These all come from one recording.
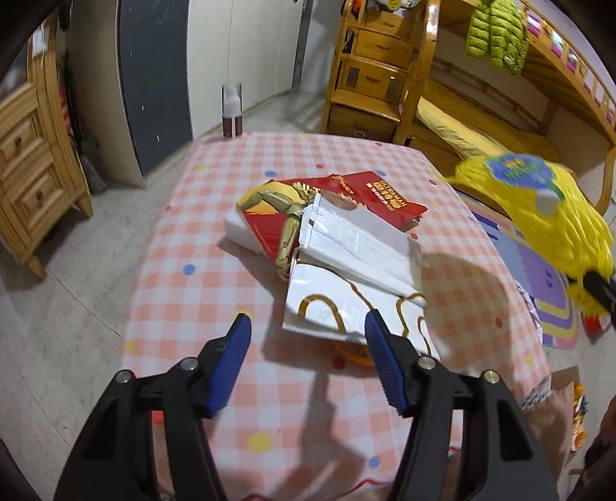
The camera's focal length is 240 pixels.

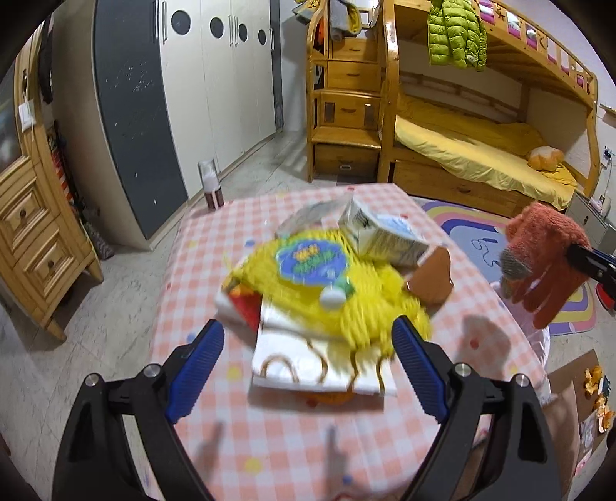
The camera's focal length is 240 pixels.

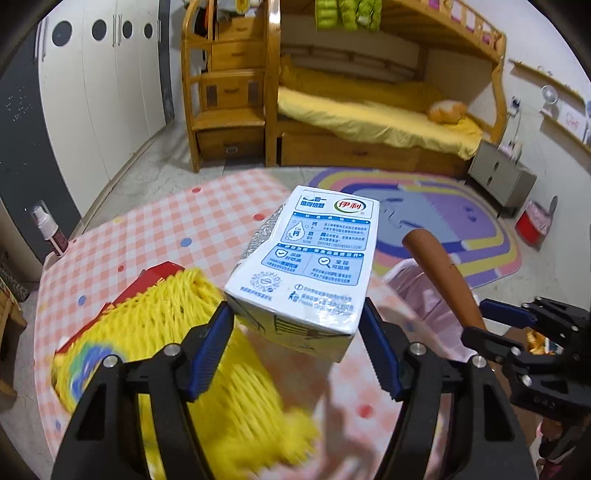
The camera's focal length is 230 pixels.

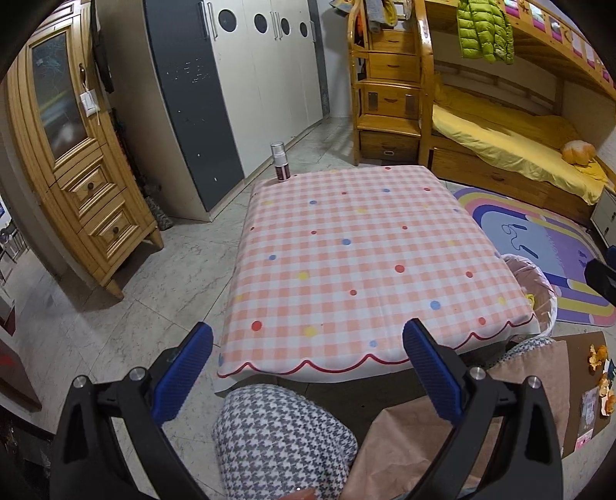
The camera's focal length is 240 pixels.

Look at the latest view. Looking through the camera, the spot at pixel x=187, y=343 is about 8.8 centimetres away.
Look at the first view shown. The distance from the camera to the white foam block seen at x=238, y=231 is 18.7 centimetres.
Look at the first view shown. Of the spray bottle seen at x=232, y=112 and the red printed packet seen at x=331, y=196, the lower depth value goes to the red printed packet.
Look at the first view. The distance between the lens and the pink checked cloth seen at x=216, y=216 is 22.8 centimetres.
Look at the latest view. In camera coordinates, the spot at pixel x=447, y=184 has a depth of 123.8 centimetres.
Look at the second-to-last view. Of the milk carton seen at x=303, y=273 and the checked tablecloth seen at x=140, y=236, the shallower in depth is the milk carton.
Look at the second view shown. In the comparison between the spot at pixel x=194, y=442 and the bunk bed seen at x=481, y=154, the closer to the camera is the spot at pixel x=194, y=442.
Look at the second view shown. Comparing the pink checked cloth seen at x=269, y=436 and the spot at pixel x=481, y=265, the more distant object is the spot at pixel x=481, y=265.
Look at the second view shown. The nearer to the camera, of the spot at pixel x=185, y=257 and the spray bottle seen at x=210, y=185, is the spot at pixel x=185, y=257.
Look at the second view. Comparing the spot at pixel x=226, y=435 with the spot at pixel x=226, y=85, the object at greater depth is the spot at pixel x=226, y=85.
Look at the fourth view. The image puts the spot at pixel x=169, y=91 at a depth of 70.2 centimetres.
